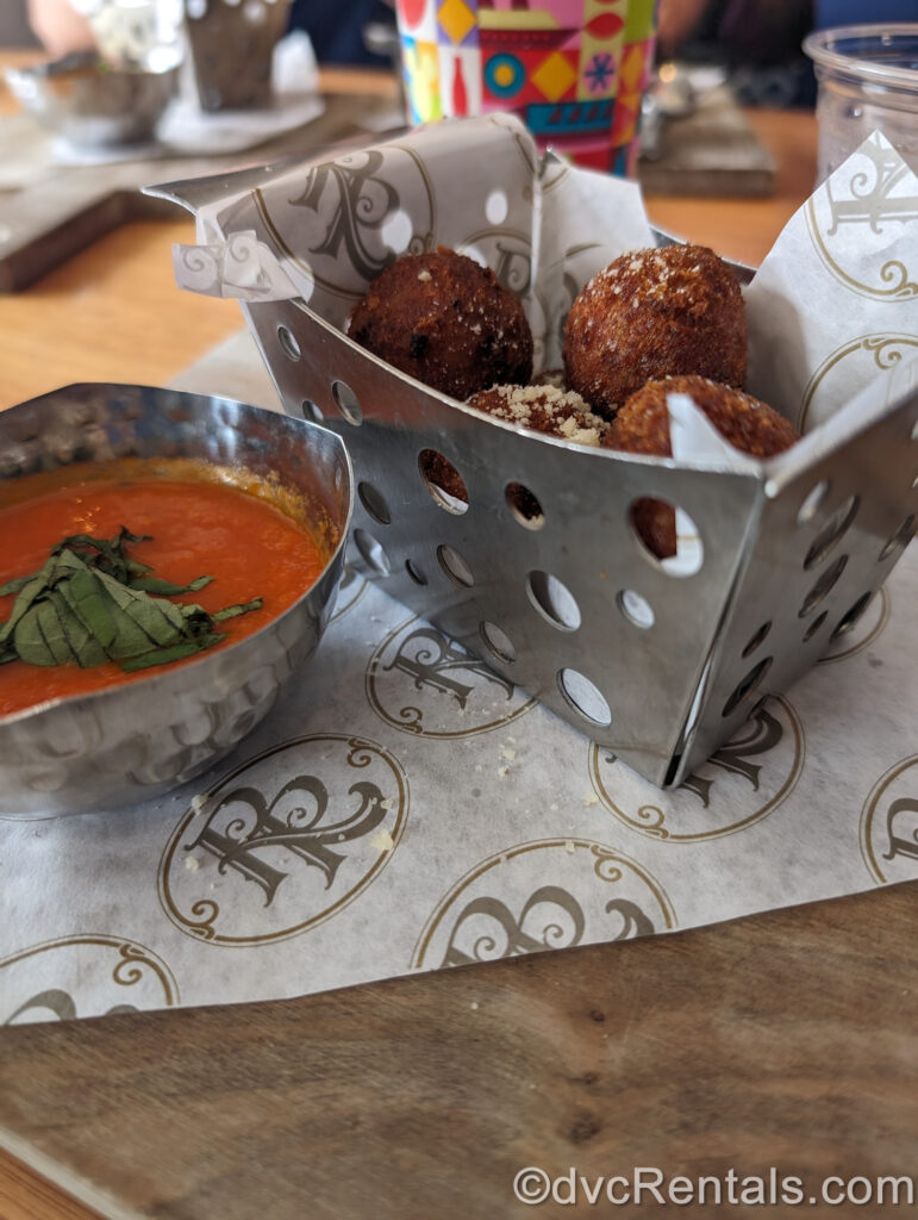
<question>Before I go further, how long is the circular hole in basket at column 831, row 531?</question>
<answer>0.7 inches</answer>
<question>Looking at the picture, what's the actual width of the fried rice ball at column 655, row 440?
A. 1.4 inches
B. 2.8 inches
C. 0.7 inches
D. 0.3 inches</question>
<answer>A</answer>
